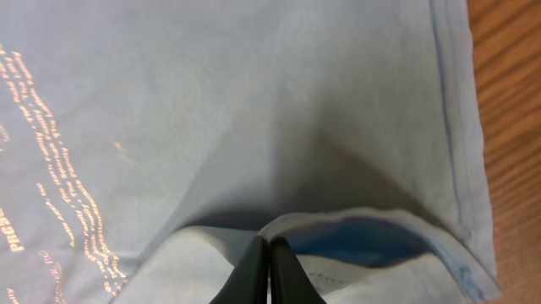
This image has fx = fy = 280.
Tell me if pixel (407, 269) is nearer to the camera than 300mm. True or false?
True
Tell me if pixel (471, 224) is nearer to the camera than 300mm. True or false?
True
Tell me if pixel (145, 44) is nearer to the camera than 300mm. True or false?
True
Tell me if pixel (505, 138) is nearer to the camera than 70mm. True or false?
False
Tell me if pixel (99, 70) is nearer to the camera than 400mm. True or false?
True
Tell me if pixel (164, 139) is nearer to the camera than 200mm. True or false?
True
